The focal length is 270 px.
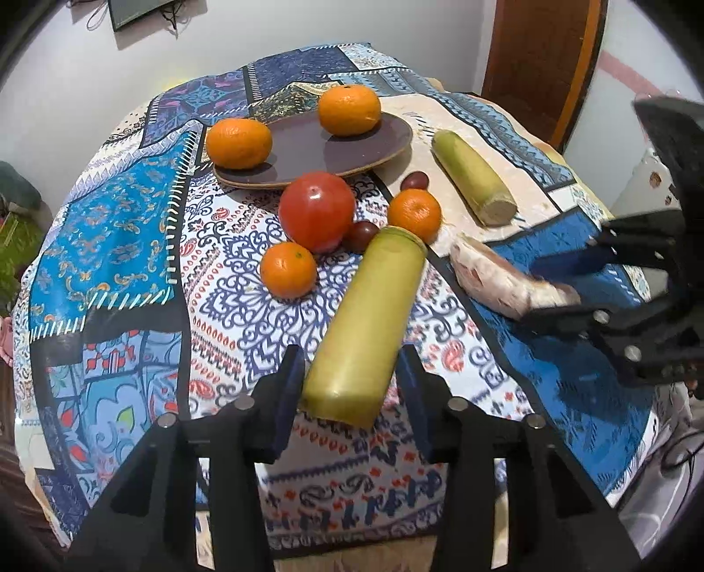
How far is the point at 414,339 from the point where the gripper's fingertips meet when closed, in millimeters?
35

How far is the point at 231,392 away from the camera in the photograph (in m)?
0.126

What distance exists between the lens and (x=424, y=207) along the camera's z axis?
0.537 feet

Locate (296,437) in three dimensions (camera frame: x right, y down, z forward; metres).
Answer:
(-0.027, 0.073, 0.112)

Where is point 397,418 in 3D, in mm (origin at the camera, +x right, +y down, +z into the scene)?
(21, 64, 116)

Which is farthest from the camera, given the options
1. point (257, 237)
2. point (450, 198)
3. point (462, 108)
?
point (462, 108)

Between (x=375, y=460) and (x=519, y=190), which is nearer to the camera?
(x=375, y=460)

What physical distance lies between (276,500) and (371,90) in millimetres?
333

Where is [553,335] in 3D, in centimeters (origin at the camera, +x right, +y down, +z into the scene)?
(10.6, 2.8, 11.2)

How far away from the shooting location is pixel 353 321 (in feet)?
0.386

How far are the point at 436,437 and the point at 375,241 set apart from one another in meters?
0.108

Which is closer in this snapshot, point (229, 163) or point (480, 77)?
point (229, 163)

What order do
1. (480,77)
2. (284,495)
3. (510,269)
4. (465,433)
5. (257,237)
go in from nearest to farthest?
1. (465,433)
2. (284,495)
3. (510,269)
4. (257,237)
5. (480,77)

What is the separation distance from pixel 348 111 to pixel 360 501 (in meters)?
0.292

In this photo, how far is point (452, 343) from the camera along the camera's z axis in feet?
0.448

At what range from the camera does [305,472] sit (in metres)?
0.098

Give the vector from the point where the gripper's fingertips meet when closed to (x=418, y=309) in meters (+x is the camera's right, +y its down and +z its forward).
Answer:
(0.037, -0.020, 0.020)

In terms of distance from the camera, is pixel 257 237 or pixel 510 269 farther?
pixel 257 237

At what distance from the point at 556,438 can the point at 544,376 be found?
0.261 ft

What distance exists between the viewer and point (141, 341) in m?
0.131

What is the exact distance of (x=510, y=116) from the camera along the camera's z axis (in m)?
0.327

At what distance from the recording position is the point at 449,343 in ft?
0.449

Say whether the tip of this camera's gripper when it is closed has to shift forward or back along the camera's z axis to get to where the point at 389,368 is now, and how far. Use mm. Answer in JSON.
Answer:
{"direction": "back", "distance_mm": 19}

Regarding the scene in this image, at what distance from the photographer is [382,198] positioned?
0.201 metres

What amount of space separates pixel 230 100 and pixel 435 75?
5.742 ft

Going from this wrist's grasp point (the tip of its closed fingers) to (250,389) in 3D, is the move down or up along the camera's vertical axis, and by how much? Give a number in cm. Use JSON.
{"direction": "down", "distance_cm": 2.1}
